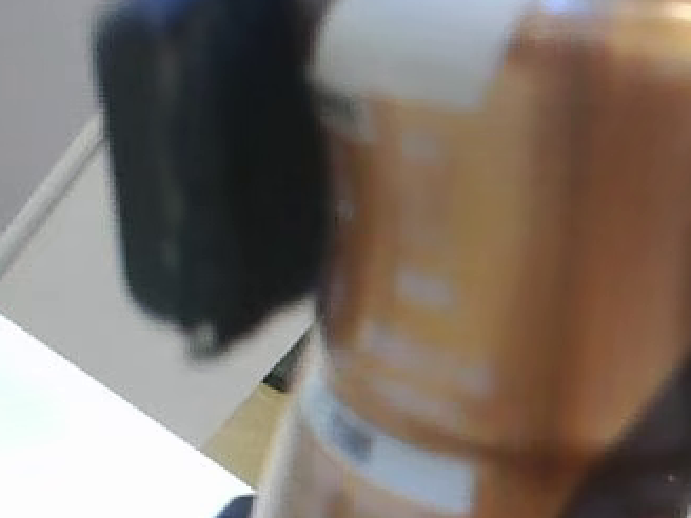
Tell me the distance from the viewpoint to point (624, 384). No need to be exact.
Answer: 6 centimeters.
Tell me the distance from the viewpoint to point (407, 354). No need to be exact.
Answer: 6 centimeters.
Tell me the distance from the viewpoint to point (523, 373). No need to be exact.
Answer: 6 centimeters.
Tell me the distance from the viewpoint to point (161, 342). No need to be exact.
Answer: 155 centimeters.
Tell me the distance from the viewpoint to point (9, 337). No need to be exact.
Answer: 66 centimeters.
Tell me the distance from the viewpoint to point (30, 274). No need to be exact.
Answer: 150 centimeters.
